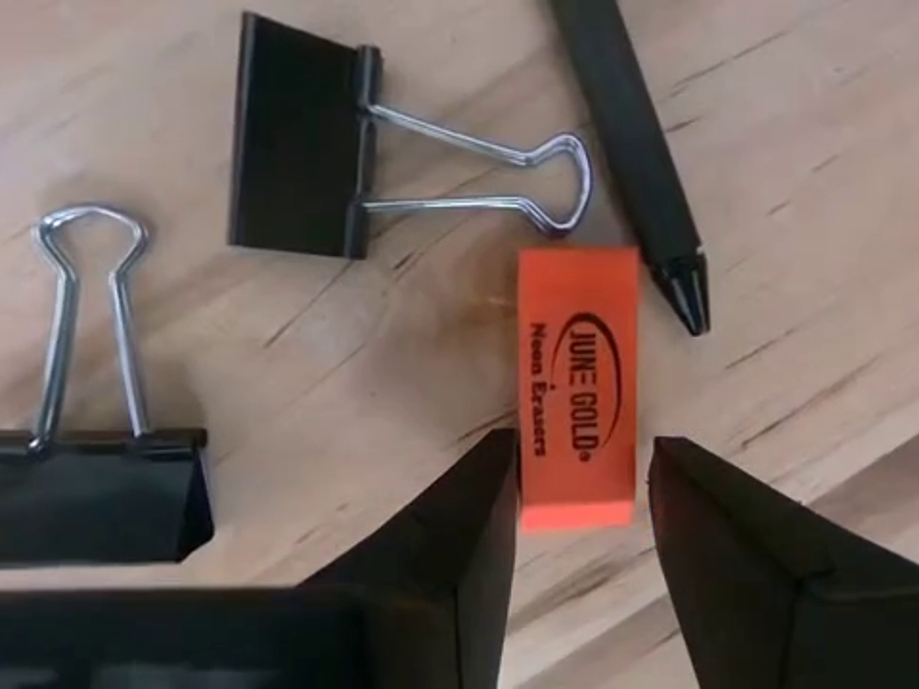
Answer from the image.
Would the black binder clip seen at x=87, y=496 be left of centre in a horizontally flipped copy of this image? no
Of the two upright gridlines in a rule-of-thirds overlay, which one, right or left, is more distant from the black binder clip? right
If the gripper ignored the item closer to the image's bottom edge, which of the orange eraser or the black binder clip would it pick? the orange eraser
Tearing strips off a print of this image starting at its bottom, which of the black binder clip or the orange eraser is torn away first? the black binder clip
